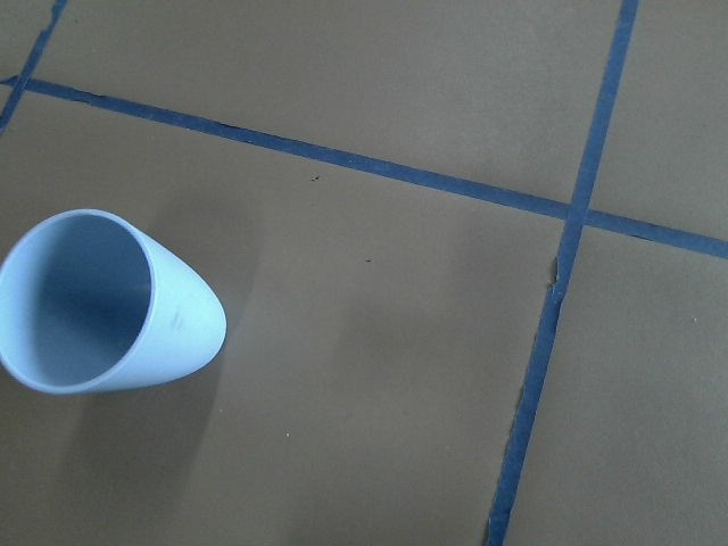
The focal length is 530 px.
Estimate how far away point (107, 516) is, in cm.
30.2
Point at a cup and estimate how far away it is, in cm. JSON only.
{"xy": [105, 312], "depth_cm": 29.2}
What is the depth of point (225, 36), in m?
0.369
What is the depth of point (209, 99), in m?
0.359
